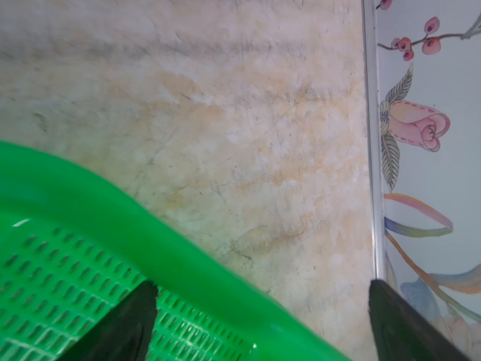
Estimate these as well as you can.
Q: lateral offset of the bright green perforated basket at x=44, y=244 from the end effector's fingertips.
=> Left: 11.9cm
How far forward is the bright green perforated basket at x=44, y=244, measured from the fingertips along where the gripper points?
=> 3.3cm
